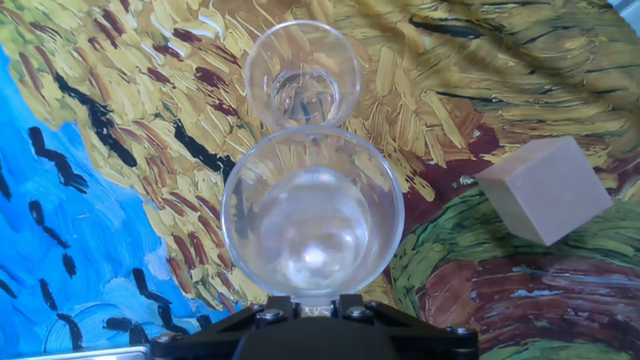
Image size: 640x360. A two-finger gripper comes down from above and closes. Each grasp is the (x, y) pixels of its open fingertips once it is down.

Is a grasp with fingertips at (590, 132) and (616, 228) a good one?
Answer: No

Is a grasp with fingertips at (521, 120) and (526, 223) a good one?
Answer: No

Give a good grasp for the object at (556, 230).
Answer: [[520, 244], [547, 133]]

